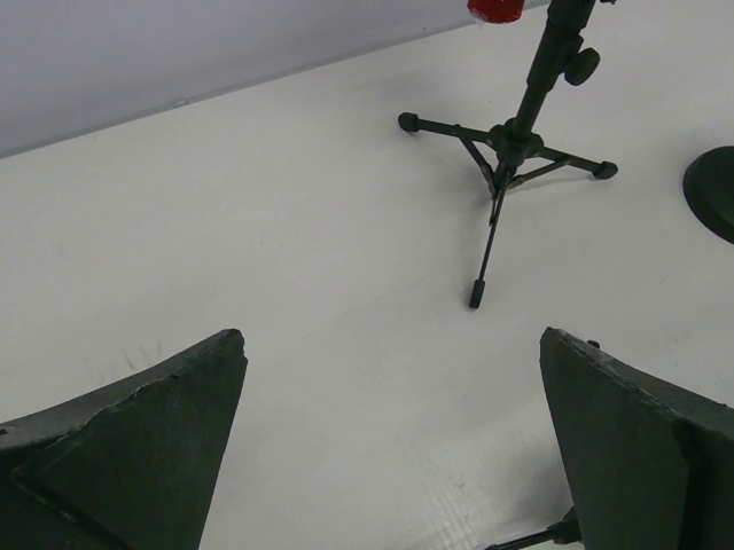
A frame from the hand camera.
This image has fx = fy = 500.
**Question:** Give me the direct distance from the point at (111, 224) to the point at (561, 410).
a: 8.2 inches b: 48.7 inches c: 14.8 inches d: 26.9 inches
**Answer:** c

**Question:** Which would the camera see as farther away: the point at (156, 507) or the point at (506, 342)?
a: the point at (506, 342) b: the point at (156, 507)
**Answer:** a

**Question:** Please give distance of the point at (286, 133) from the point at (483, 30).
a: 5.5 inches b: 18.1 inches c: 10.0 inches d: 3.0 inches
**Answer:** c

